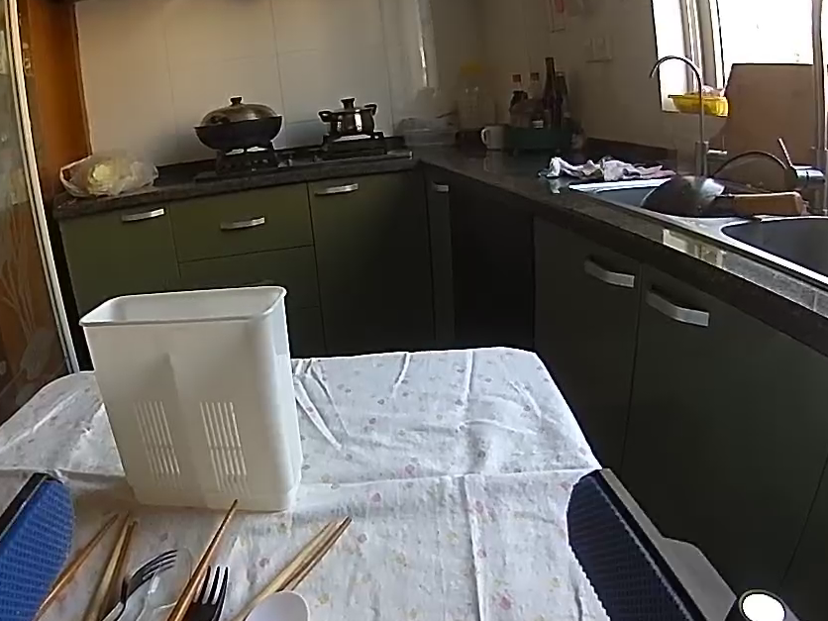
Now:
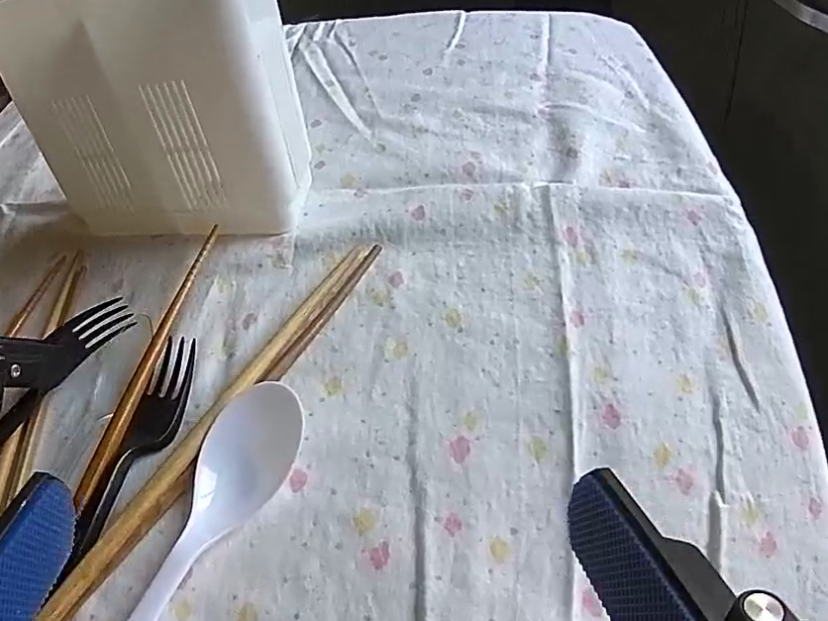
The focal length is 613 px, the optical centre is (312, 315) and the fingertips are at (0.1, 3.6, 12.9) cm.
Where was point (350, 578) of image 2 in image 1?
out of view
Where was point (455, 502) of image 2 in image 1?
out of view
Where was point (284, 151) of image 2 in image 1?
[289, 455]
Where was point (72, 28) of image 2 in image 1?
[160, 357]
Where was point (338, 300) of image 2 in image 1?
[325, 549]
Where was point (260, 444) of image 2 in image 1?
out of view
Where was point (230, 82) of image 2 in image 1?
[261, 408]
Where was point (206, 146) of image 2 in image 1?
[239, 447]
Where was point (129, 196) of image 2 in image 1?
[176, 477]
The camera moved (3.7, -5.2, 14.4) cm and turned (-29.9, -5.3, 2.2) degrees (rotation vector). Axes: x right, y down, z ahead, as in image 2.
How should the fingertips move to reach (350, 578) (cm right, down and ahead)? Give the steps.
Match in image 1: out of view, so can't triangulate
Estimated depth ~ 19.4 cm
Right of the camera ~ 1.3 cm
Down from the camera ~ 9.0 cm
From the fingertips = (right, down, depth) - fingertips = (1.3, 9.0, 19.4) - (0.1, 3.6, 12.9) = (1.2, 5.4, 6.5) cm
Between the fingers? no
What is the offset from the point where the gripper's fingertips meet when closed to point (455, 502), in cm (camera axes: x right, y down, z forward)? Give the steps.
Match in image 1: out of view, so can't triangulate
Estimated depth ~ 20.4 cm
Right of the camera ~ 5.0 cm
Down from the camera ~ 6.6 cm
From the fingertips = (right, down, depth) - fingertips = (5.0, 6.6, 20.4) - (0.1, 3.6, 12.9) = (4.9, 3.0, 7.5) cm
Between the fingers? no
